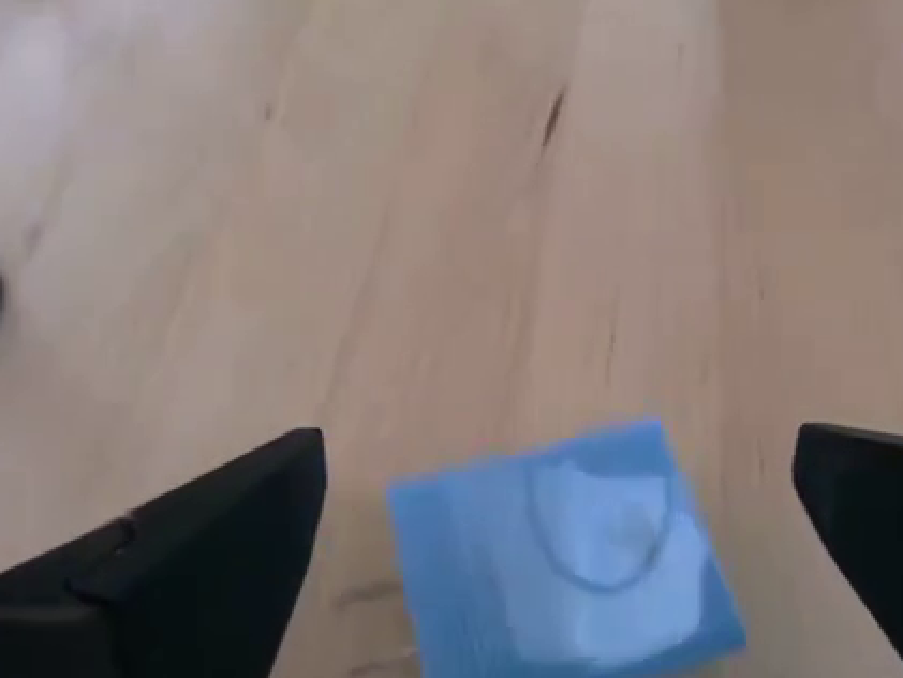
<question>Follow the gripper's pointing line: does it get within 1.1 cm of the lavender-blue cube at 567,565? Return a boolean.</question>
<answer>false</answer>
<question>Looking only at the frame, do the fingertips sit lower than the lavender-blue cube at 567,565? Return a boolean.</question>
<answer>False.</answer>
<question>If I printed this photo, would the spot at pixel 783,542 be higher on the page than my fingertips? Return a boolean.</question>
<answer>False.</answer>
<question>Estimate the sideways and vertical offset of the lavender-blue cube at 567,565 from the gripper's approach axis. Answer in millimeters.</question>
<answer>Move 1 mm right and 24 mm down.</answer>
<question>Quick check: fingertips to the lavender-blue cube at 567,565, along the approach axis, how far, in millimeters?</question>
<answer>Around 6 mm forward.</answer>
